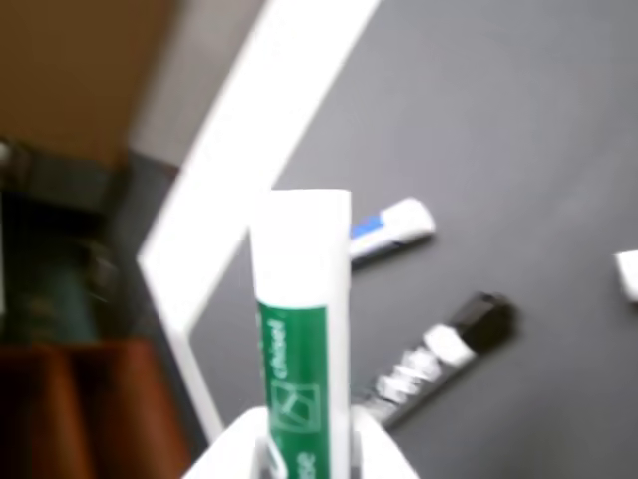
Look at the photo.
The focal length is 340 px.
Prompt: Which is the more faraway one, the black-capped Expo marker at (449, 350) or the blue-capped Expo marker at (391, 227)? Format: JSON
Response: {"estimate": "blue-capped Expo marker"}

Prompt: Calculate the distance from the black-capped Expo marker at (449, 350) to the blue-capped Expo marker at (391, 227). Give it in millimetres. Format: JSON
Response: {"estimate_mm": 63}

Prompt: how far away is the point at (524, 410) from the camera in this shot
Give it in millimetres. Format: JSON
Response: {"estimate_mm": 142}

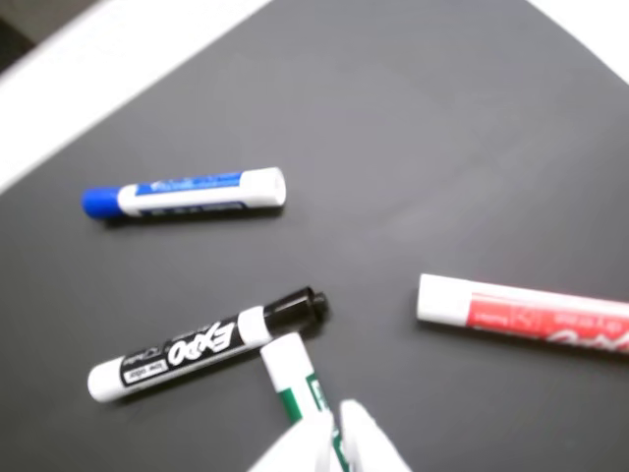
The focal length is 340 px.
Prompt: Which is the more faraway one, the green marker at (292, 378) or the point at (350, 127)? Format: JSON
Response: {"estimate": "point at (350, 127)"}

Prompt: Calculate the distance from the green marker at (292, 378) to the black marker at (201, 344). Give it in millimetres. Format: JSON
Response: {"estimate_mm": 43}

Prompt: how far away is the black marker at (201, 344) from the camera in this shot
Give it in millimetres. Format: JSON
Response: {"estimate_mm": 150}

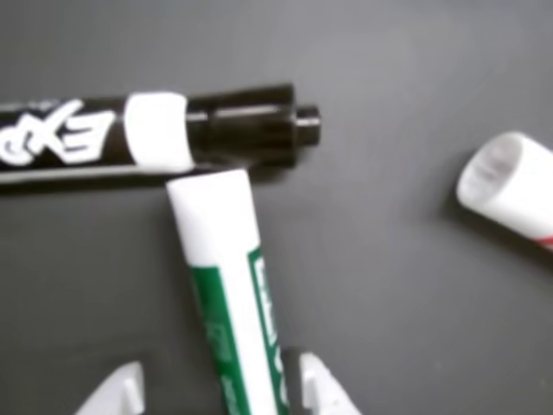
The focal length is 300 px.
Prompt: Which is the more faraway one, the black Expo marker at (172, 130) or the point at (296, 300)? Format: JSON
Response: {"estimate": "point at (296, 300)"}

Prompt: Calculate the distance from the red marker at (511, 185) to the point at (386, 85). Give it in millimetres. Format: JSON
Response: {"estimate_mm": 34}

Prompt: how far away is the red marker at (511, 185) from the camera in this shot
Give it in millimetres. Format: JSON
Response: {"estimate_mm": 59}

